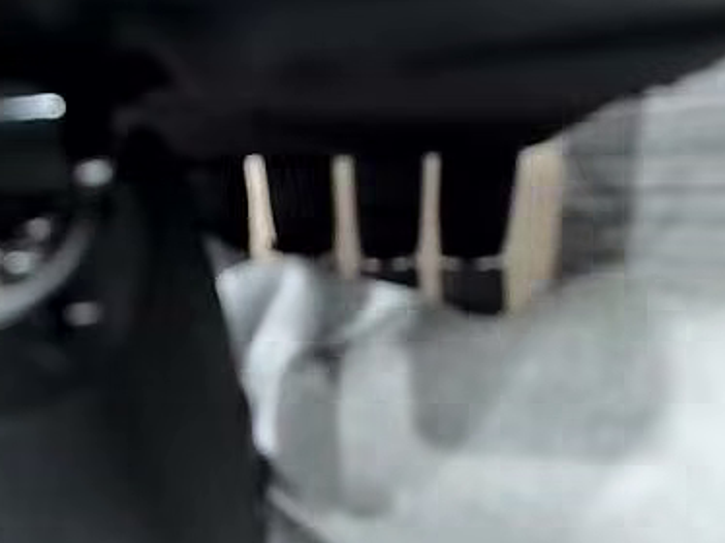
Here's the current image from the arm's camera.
Pixel [582, 74] is how far from pixel [627, 14] (centimetres)? No need to be exact. Digits only.
Answer:
1
Pixel [218, 258] is how far from pixel [274, 388] (centimetres)? No need to be exact. Digits only.
Answer:
3
Pixel [718, 24] is how far from pixel [409, 324] (centimetres)? No need to be exact. Digits only.
Answer:
10
Farther one, pixel [218, 258] or pixel [582, 74]?
Answer:
pixel [218, 258]
Report the depth value at pixel [409, 324]. I need it in centimetres. No need to be exact. Digits only.
Answer:
15
From where this photo was taken, how far away is pixel [718, 24] (centimetres)? No need to be exact. Digits only.
Answer:
6
Pixel [627, 14] — depth (centimetres)? No need to be exact. Digits only.
Answer:
6
does the camera sit more than 8.5 centimeters from pixel [274, 388]
(yes/no)
Answer:
Yes.
